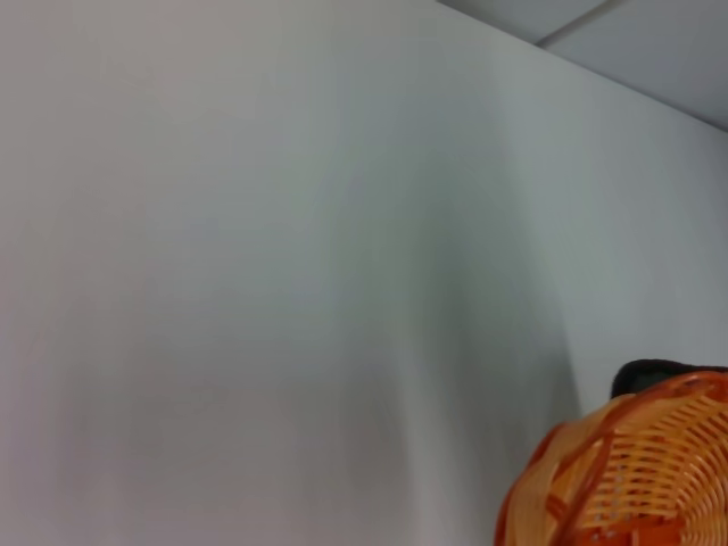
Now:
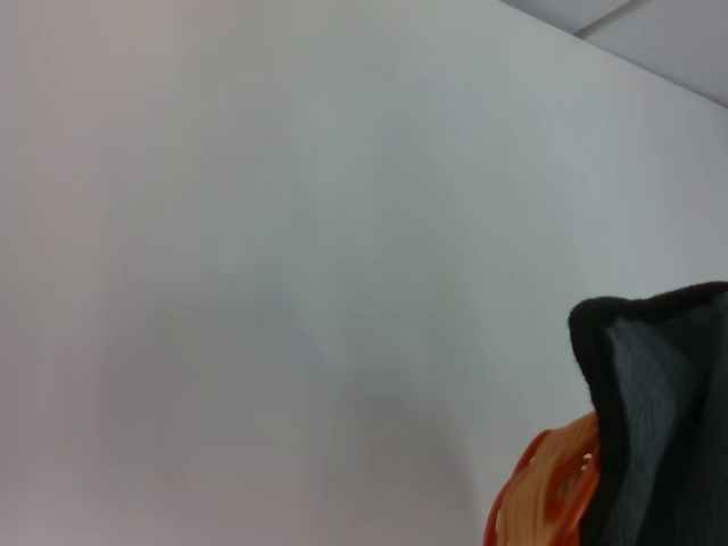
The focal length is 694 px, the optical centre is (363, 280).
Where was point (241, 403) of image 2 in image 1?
[184, 430]
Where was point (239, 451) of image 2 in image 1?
[182, 479]
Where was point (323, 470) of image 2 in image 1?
[270, 495]
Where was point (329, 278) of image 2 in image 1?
[277, 300]
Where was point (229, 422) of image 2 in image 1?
[171, 450]
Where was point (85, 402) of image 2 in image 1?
[19, 434]
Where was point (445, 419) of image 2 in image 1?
[397, 439]
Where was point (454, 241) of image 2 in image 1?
[407, 260]
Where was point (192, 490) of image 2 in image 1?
[132, 521]
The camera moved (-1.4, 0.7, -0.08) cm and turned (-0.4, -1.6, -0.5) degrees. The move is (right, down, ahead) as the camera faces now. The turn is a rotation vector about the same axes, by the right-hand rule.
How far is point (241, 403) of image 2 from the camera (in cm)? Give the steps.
Same point in image 1: (184, 430)
Lens distortion: small
Without the rotation = (184, 430) rotated by (0.4, 1.6, 0.5) degrees = (204, 422)
Parallax in x = 204 − 241 = -37 px
Pixels from centre = 204 − 363 = -159 px
Depth = (focal length × move right − pixels from centre × move ahead) / parallax = (694 × (-1.4) − (-159) × (-0.08)) / (-37) = (-971.6 − 12.72) / (-37) = -984.32 / (-37) = 26.6 cm
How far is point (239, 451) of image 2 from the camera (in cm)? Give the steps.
Same point in image 1: (182, 479)
Lens distortion: small
Without the rotation = (182, 479) rotated by (0.4, 1.6, 0.5) degrees = (201, 471)
Parallax in x = 201 − 239 = -38 px
Pixels from centre = 201 − 363 = -162 px
Depth = (focal length × move right − pixels from centre × move ahead) / parallax = (694 × (-1.4) − (-162) × (-0.08)) / (-38) = (-971.6 − 12.96) / (-38) = -984.56 / (-38) = 25.9 cm
